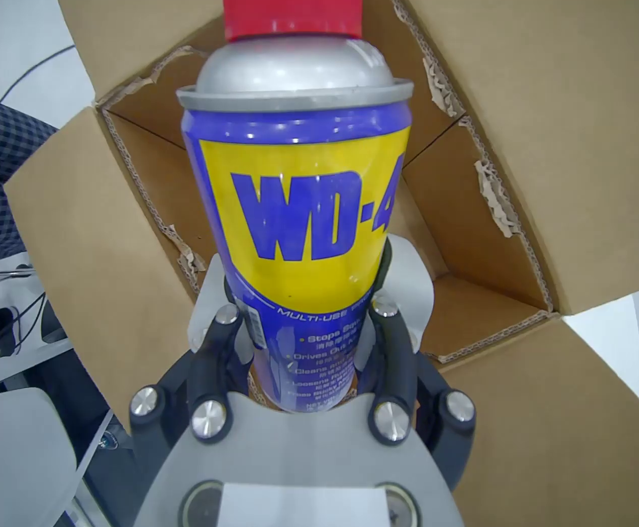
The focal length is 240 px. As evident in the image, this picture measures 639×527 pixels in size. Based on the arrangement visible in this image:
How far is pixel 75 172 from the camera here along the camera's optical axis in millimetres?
173

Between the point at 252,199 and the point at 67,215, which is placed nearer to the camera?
the point at 252,199

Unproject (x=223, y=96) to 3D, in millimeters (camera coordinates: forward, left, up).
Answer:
(49, 21, 36)

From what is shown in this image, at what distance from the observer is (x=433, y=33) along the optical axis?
0.465 feet

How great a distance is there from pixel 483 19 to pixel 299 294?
202 mm

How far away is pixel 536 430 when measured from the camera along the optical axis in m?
0.139

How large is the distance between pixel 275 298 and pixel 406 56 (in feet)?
0.666

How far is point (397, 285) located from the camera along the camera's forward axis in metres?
0.093

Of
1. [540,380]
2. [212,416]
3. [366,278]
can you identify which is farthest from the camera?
[540,380]

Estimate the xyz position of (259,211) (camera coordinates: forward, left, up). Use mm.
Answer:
(61, 16, 13)

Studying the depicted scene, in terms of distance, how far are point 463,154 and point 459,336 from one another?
14.2 centimetres

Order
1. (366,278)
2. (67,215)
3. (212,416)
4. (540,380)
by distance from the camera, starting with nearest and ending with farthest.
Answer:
(212,416)
(366,278)
(540,380)
(67,215)

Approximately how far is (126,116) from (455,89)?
0.263 meters

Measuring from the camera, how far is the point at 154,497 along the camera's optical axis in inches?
1.76

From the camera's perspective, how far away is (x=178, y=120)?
0.228 meters

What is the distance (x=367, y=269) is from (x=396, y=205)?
0.831 ft

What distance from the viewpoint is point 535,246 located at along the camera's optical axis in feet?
0.522

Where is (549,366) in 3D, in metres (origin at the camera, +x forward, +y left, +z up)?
(0.149, -0.145, -0.066)

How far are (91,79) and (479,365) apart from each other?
14.46 inches

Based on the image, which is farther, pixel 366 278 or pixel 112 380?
pixel 112 380

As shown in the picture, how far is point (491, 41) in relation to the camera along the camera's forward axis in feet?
0.437

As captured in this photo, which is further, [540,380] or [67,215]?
[67,215]

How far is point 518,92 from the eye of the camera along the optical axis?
0.449 ft
